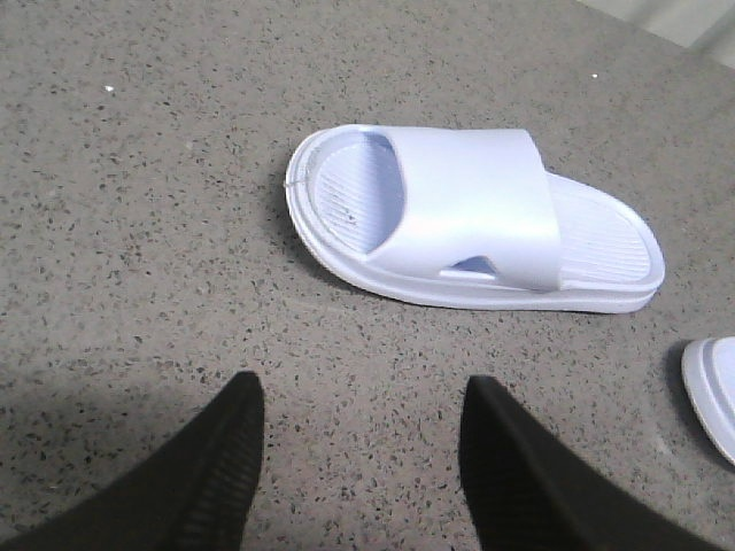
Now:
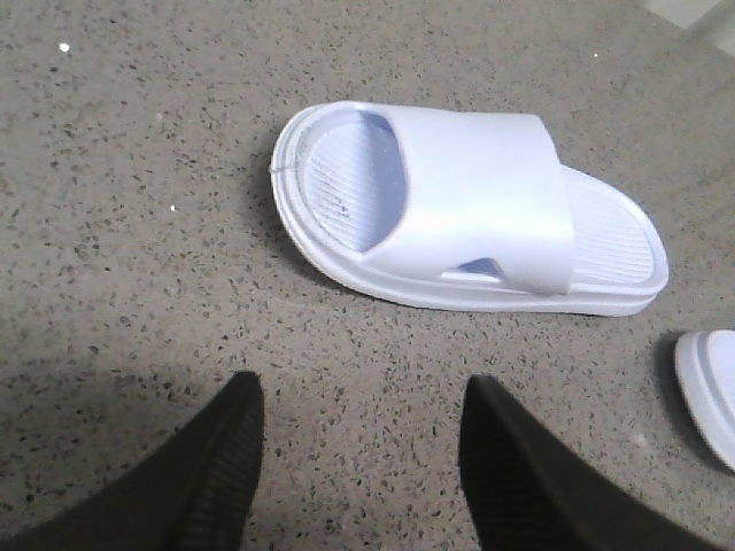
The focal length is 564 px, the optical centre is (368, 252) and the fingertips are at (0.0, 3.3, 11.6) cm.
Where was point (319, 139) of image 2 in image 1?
[328, 157]
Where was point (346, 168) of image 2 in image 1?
[352, 182]
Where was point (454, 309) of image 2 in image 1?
[456, 307]
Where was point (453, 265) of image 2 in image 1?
[449, 263]
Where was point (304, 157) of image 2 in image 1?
[313, 173]
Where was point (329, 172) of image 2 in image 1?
[337, 186]
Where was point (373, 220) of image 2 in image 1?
[378, 228]
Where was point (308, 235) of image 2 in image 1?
[318, 239]
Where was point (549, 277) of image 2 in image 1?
[538, 272]
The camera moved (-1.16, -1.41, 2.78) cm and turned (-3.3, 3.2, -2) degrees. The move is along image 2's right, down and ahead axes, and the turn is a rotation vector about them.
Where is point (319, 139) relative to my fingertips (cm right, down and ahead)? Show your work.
Same point in image 1: (328, 157)
Lens distortion: small
With the camera's turn undone = (328, 157) rotated by (3.3, -3.2, 2) degrees = (300, 121)
Shift in x = 300 − 319 = -19 px
Pixels from centre = 300 − 368 = -68 px
Depth = (focal length × move right − pixels from centre × move ahead) / shift = (564 × (-1.16) − (-68) × 2.78) / (-19) = (-654.24 − (-189.04)) / (-19) = -465.2 / (-19) = 24.5 cm
Right of the camera = (x − centre x) × depth / focal length = (319 − 368) × 24.5 / 564 = -2.1 cm
Down from the camera = (y − centre y) × depth / focal length = (139 − 252) × 24.5 / 564 = -4.9 cm
From the fingertips = (right, down, depth) − fingertips = (-2.1, -4.9, 24.5) − (0.0, 3.3, 11.6) = (-2.1, -8.2, 12.9) cm
Is that point where the fingertips would close? no
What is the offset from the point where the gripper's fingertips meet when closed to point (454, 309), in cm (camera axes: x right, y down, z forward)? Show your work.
Same point in image 1: (456, 307)
Lens distortion: small
With the camera's turn undone = (456, 307) rotated by (3.3, -3.2, 2) degrees = (422, 277)
Shift in x = 422 − 454 = -32 px
Pixels from centre = 422 − 368 = 54 px
Depth = (focal length × move right − pixels from centre × move ahead) / shift = (564 × (-1.16) − 54 × 2.78) / (-32) = (-654.24 − 150.12) / (-32) = -804.36 / (-32) = 25.1 cm
Right of the camera = (x − centre x) × depth / focal length = (454 − 368) × 25.1 / 564 = 3.8 cm
Down from the camera = (y − centre y) × depth / focal length = (309 − 252) × 25.1 / 564 = 2.5 cm
From the fingertips = (right, down, depth) − fingertips = (3.8, 2.5, 25.1) − (0.0, 3.3, 11.6) = (3.8, -0.8, 13.5) cm
Is that point where the fingertips would close? no
